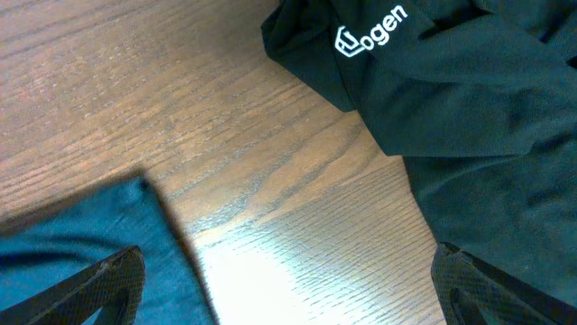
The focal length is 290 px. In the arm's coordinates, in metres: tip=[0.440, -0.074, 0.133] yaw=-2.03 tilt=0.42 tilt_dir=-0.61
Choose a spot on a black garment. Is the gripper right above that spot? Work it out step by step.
Black garment: pixel (460, 91)
Where the gripper would land: (273, 202)
Offset right in the image: about 0.130 m
Offset up in the image: about 0.084 m
Image right, in the arm's axes = (cos(yaw), sin(yaw)) = (cos(-2.03), sin(-2.03)) = (-0.443, -0.896)
Image up, in the arm's axes = (-sin(yaw), cos(yaw)) = (0.896, -0.443)
Move = offset right * image right + offset up * image up = 0.130 * (-0.443, -0.896) + 0.084 * (0.896, -0.443) = (0.018, -0.154) m
Target = tip + move = (0.440, -0.074) + (0.018, -0.154) = (0.458, -0.228) m
Distance to move = sqrt(0.018^2 + (-0.154)^2) = 0.155 m
Lined up (within 0.02 m)? 0.155 >= 0.02, so no
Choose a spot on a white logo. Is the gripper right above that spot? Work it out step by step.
White logo: pixel (349, 46)
Where the gripper would land: (273, 202)
Offset right in the image: about 0.049 m
Offset up in the image: about 0.113 m
Image right, in the arm's axes = (cos(yaw), sin(yaw)) = (cos(-2.03), sin(-2.03)) = (-0.443, -0.896)
Image up, in the arm's axes = (-sin(yaw), cos(yaw)) = (0.896, -0.443)
Move = offset right * image right + offset up * image up = 0.049 * (-0.443, -0.896) + 0.113 * (0.896, -0.443) = (0.080, -0.094) m
Target = tip + move = (0.440, -0.074) + (0.080, -0.094) = (0.520, -0.168) m
Distance to move = sqrt(0.080^2 + (-0.094)^2) = 0.123 m
Lined up (within 0.02 m)? 0.123 >= 0.02, so no
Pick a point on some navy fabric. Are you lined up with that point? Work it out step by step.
Navy fabric: pixel (114, 221)
Where the gripper would land: (273, 202)
Offset right in the image: about -0.126 m
Offset up in the image: about -0.016 m
Image right, in the arm's axes = (cos(yaw), sin(yaw)) = (cos(-2.03), sin(-2.03)) = (-0.443, -0.896)
Image up, in the arm's axes = (-sin(yaw), cos(yaw)) = (0.896, -0.443)
Move = offset right * image right + offset up * image up = -0.126 * (-0.443, -0.896) + (-0.016) * (0.896, -0.443) = (0.041, 0.120) m
Target = tip + move = (0.440, -0.074) + (0.041, 0.120) = (0.481, 0.046) m
Distance to move = sqrt(0.041^2 + 0.120^2) = 0.127 m
Lined up (within 0.02 m)? 0.127 >= 0.02, so no
